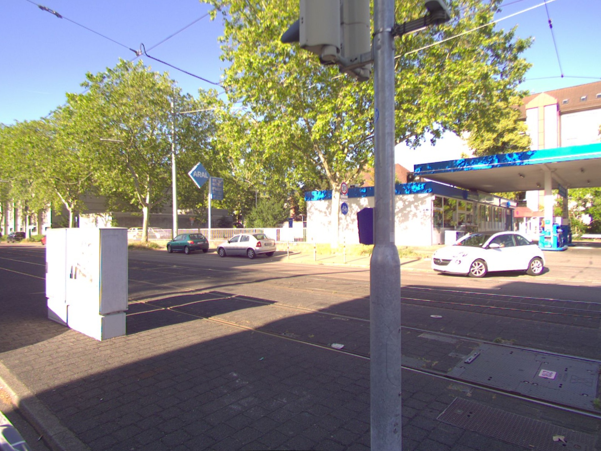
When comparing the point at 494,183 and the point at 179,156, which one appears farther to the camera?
the point at 179,156

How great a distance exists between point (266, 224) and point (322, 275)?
70.8ft

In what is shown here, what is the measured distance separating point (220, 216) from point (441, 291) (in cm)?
5198

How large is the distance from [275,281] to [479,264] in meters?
6.58

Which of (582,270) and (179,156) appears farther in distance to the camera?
(179,156)

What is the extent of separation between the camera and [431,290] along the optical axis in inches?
331

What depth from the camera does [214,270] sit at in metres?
13.2

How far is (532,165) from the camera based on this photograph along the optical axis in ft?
67.6

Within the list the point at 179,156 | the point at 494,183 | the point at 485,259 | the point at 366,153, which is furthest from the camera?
the point at 179,156

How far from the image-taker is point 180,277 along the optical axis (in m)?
10.9

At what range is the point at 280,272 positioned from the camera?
12468 mm

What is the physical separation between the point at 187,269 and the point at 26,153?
40.4m

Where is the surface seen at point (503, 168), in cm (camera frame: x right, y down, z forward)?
(1142, -310, 2161)

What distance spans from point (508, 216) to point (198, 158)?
1343 inches

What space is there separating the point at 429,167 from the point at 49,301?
20.8 metres

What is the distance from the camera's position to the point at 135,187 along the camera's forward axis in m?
37.6

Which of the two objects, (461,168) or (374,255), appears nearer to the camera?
(374,255)

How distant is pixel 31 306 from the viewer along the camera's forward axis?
677cm

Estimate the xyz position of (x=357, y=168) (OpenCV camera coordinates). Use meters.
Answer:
(3.09, -3.02, 20.56)

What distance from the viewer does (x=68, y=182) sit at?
128 ft

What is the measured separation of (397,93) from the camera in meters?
1.91

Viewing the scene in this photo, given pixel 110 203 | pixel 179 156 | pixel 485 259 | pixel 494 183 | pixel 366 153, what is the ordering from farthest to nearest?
pixel 110 203 > pixel 179 156 > pixel 494 183 > pixel 366 153 > pixel 485 259

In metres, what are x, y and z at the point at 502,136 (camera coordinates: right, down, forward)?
(27.43, -11.74, 52.18)
